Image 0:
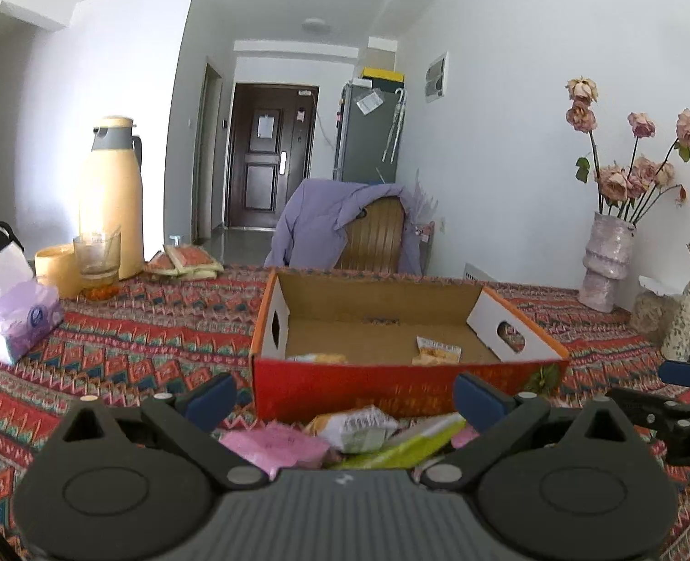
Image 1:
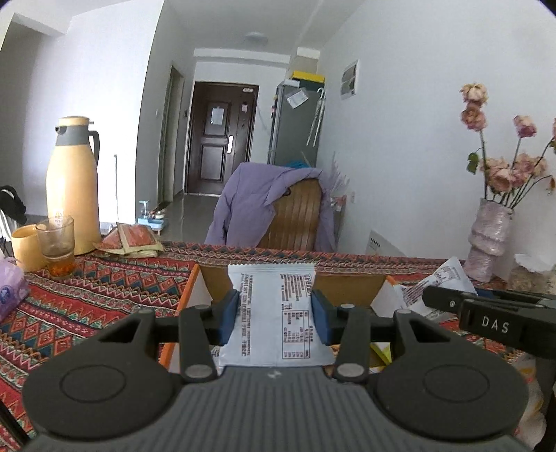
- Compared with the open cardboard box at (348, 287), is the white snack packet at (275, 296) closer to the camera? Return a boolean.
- True
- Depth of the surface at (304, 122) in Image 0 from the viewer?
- 438.2 centimeters
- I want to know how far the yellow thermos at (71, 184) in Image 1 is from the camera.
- 42.6 centimeters
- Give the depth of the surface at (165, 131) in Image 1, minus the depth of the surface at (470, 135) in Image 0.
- 160.8 centimeters
